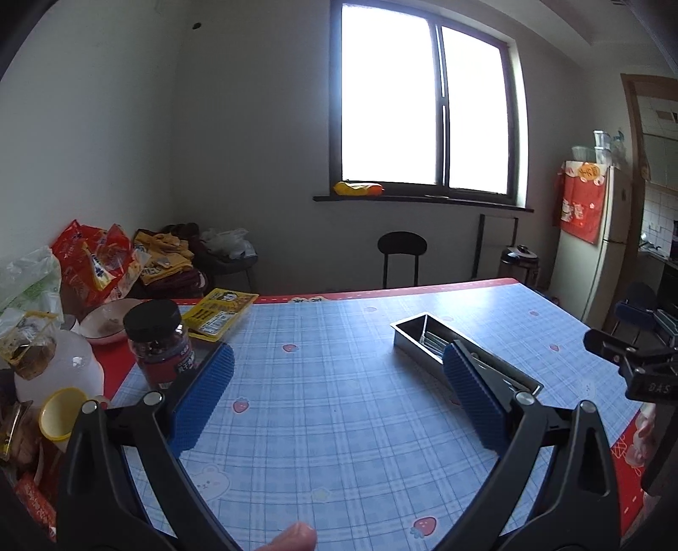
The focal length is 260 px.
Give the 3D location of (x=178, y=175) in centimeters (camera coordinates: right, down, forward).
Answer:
(-85.1, -51.0, 112.9)

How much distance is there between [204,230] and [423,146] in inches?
53.50

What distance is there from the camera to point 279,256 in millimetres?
1354

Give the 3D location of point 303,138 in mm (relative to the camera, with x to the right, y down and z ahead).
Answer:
(-184, -678, 1204)

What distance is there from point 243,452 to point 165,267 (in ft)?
2.434

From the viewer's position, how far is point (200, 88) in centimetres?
99.6

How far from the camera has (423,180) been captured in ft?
4.916

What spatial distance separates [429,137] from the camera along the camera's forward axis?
55.33 inches

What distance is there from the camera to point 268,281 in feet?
4.532

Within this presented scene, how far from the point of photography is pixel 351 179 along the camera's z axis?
1422 millimetres

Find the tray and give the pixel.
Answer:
(413, 335)

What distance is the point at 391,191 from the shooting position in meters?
1.441

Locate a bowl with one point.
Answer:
(112, 322)

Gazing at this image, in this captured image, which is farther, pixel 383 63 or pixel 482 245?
pixel 482 245

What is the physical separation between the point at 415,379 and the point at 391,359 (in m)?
0.064

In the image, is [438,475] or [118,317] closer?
[438,475]

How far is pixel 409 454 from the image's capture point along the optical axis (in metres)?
0.255

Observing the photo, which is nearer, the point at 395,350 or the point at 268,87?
the point at 395,350

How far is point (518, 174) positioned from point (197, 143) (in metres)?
2.123
